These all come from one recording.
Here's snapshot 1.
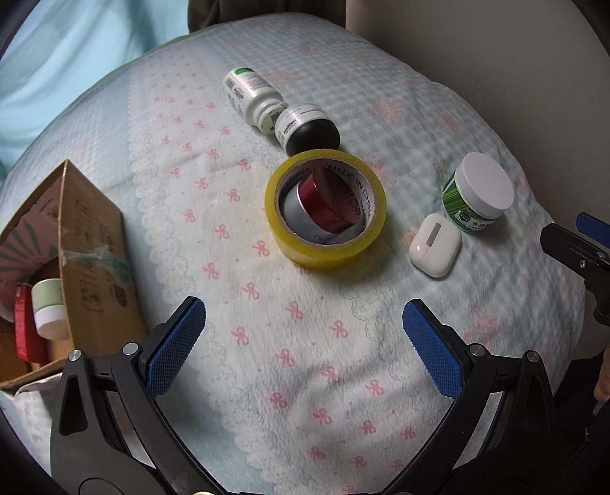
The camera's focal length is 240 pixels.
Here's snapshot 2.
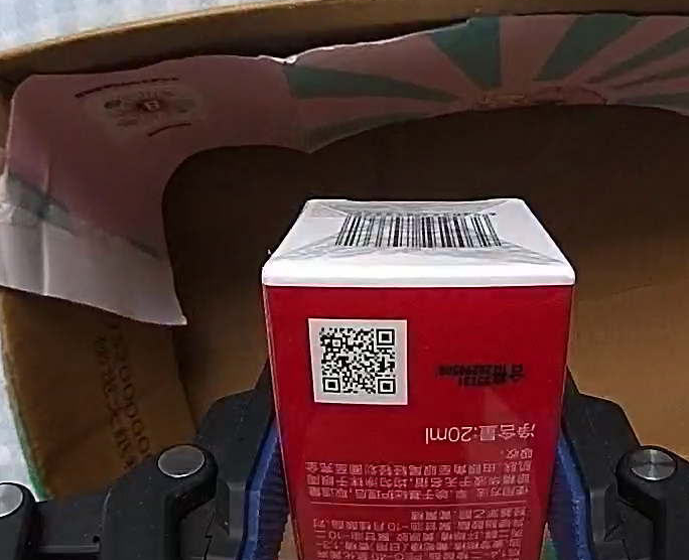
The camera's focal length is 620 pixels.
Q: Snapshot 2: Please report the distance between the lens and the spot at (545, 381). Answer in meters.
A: 0.075 m, roughly.
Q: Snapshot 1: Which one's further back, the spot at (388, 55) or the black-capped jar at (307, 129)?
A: The more distant is the spot at (388, 55).
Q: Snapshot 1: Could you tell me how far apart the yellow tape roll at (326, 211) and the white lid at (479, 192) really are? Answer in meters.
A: Roughly 0.140 m.
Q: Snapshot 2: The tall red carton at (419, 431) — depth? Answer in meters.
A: Roughly 0.078 m.
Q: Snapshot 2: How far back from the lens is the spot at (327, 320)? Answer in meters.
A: It's 0.073 m away.
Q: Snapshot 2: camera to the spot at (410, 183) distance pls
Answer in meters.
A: 0.203 m, roughly.
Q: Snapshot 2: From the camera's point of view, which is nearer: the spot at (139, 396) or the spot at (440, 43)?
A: The nearer one is the spot at (440, 43).
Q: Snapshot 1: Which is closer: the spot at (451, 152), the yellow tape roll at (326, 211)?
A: The yellow tape roll at (326, 211) is the nearer one.
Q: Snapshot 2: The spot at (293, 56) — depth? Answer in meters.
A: Close to 0.121 m.
